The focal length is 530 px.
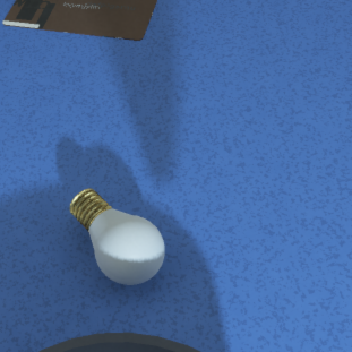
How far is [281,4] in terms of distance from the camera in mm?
328

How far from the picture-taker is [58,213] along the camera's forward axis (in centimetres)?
22.7

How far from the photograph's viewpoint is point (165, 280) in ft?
0.691

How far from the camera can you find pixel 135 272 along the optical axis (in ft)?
0.628
